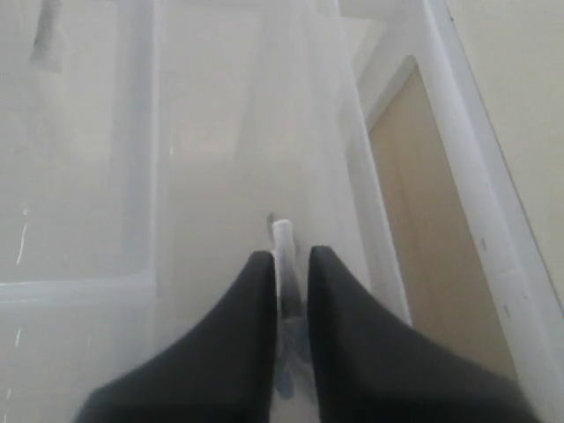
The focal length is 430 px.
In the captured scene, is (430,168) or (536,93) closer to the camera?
(536,93)

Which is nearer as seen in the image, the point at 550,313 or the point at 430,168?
the point at 550,313

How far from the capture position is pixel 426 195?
0.25m

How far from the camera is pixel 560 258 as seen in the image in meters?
0.17

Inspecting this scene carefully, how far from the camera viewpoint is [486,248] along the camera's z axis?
207mm

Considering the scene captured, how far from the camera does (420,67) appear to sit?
0.835 ft

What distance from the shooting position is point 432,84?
245mm

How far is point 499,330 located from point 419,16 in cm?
17.4

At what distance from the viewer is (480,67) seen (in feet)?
0.69

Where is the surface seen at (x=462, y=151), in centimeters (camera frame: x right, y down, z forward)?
(9.3, -2.1, 22.2)

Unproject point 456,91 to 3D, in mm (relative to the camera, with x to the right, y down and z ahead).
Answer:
(91, -52, 225)

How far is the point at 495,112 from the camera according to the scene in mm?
202

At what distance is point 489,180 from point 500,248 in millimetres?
32

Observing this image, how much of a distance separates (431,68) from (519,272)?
120 millimetres

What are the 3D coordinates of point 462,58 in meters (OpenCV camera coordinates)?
(0.093, -0.068, 0.224)

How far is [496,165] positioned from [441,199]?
4.5cm

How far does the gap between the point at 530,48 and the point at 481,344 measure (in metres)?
0.14

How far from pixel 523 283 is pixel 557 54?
94 millimetres

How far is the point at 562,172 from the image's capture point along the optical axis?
0.17 metres

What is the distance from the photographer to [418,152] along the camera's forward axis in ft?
0.86
